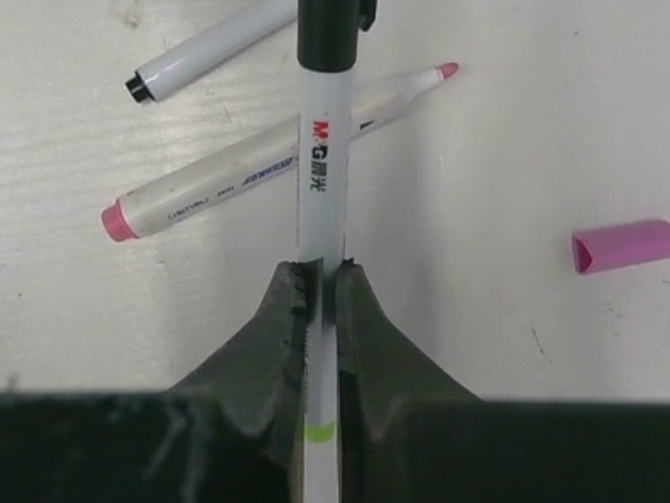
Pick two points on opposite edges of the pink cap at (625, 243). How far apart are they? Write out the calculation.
True span ≈ 1.3 cm
Endpoints: (622, 225), (630, 265)
Apparent span = √((630 - 622)² + (265 - 225)²) = 41 px
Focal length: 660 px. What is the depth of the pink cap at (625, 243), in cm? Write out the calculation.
Distance = focal length · true span / apparent span = 660 · 1.3 / 41 = 20.9 cm
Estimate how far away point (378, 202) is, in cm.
19.9
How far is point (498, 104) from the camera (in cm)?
20.1
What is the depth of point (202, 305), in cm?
19.4
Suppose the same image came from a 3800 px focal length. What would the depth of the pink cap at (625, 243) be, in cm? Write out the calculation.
Distance = focal length · true span / apparent span = 3800 · 1.3 / 41 = 120.5 cm
